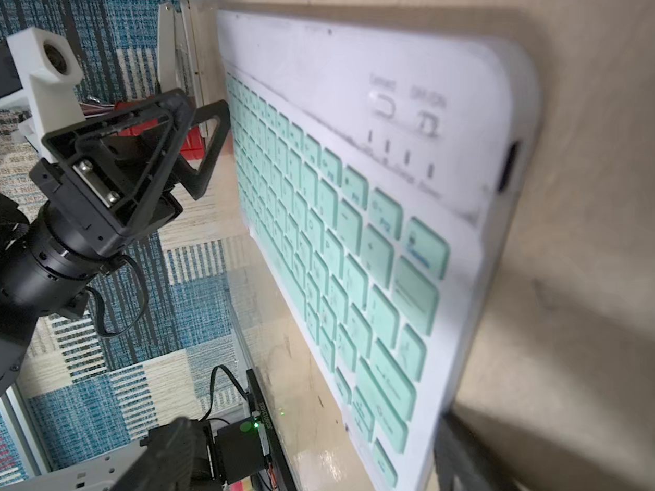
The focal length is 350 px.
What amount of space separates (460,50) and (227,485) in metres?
0.504

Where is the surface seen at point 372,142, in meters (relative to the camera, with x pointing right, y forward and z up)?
(0.012, 0.094, 0.026)

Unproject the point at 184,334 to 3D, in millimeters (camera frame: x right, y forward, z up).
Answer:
(-303, 730, -173)

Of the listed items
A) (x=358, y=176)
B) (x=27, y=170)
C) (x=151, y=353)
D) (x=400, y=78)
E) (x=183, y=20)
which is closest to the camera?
(x=400, y=78)

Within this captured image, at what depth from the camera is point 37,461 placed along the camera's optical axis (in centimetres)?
65.4

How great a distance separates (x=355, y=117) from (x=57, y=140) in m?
0.204

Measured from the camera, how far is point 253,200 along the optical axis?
24.6cm

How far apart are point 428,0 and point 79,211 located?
0.229m

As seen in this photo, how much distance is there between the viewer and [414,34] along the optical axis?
7.3cm

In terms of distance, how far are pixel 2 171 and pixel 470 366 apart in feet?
2.292

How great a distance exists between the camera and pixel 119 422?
0.730 meters

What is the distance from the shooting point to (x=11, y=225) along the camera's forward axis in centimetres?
23.5

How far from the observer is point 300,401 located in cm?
26.9

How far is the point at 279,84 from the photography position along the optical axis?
5.98 inches

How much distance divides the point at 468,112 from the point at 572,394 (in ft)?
0.163

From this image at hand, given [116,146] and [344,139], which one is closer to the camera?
[344,139]

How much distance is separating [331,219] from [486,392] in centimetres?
7.1

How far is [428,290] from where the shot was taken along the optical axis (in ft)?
0.285

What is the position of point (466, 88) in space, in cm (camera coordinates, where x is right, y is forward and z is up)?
(2.5, 6.4, 2.7)

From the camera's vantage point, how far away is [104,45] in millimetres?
519

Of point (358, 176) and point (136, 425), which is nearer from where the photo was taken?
point (358, 176)

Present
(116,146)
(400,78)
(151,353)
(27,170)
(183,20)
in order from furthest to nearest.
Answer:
(151,353) → (27,170) → (183,20) → (116,146) → (400,78)
